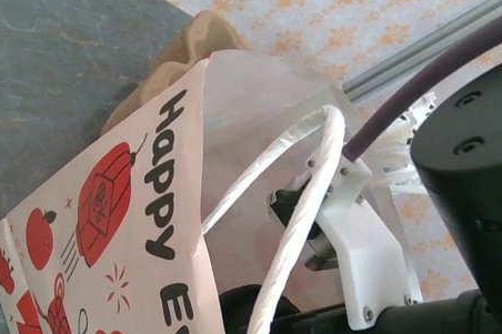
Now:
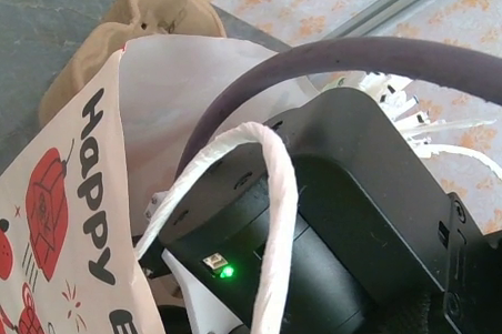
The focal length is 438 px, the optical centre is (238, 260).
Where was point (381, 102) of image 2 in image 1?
[407, 144]
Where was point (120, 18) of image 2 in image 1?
[177, 58]
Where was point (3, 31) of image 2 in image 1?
[69, 65]
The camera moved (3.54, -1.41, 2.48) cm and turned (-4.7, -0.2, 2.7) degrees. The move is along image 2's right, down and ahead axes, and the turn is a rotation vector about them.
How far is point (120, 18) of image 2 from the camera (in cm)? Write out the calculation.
In image 1: (177, 58)
Lens distortion: small
Without the rotation = (177, 58) rotated by (4.7, 0.2, -2.7) degrees = (165, 16)
Parallax in x = 165 - 120 = 45 px
Pixels from centre = 165 - 238 = -73 px
Depth = (focal length * move right - pixels from centre * move ahead) / parallax = (438 * 3.54 - (-73) * 2.48) / 45 = (1550.52 - (-181.04)) / 45 = 1731.56 / 45 = 38.5 cm
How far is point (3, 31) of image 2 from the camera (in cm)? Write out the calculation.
In image 1: (69, 65)
Lens distortion: small
Without the rotation = (69, 65) rotated by (4.7, 0.2, -2.7) degrees = (54, 29)
Parallax in x = 54 - 3 = 51 px
Pixels from centre = 54 - 238 = -184 px
Depth = (focal length * move right - pixels from centre * move ahead) / parallax = (438 * 3.54 - (-184) * 2.48) / 51 = (1550.52 - (-456.32)) / 51 = 2006.84 / 51 = 39.3 cm
